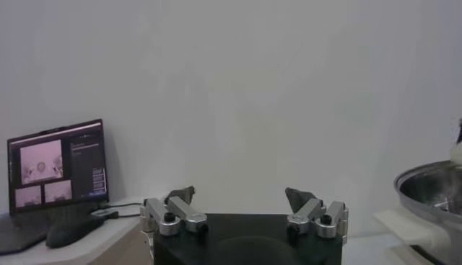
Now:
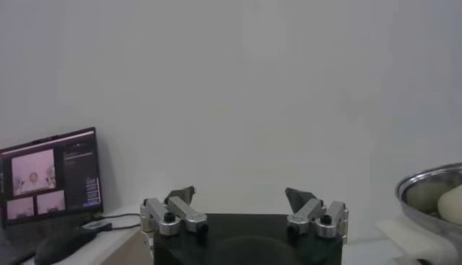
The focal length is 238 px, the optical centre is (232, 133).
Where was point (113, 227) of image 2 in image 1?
[120, 215]
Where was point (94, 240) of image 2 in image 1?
[101, 226]
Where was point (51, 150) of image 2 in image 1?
[59, 141]
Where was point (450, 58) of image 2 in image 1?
[453, 57]
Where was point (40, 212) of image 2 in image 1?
[47, 200]
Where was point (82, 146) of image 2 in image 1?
[89, 137]
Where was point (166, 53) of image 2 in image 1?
[172, 47]
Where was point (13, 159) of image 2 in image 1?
[21, 149]
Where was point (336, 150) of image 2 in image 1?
[338, 146]
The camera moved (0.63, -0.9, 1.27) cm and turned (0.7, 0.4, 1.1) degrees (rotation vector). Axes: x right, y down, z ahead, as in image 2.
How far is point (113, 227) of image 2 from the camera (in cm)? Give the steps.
Same point in image 1: (120, 215)
Lens distortion: small
Without the rotation = (120, 215) rotated by (-0.7, -0.4, -1.1) degrees = (119, 221)
Parallax in x = 119 - 113 = 6 px, too small to triangulate
Depth ≈ 51.6 cm
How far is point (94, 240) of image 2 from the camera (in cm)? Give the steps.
Same point in image 1: (101, 226)
Lens distortion: small
Without the rotation = (101, 226) rotated by (-0.7, -0.4, -1.1) degrees = (100, 232)
Parallax in y = 232 - 240 = -8 px, too small to triangulate
Depth ≈ 47.0 cm
